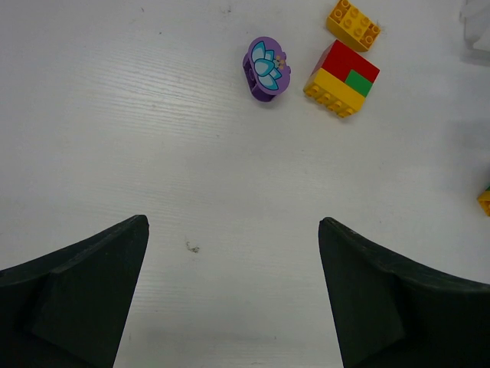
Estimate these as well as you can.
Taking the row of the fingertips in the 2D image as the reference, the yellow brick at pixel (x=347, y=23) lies above it.
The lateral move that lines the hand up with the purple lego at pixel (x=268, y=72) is 32 mm to the right.
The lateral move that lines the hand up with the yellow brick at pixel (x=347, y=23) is 127 mm to the right.
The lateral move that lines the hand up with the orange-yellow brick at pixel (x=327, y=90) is 99 mm to the right.
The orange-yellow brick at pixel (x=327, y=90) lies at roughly 329 mm from the camera.
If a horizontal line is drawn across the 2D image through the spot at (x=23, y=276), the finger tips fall above it.
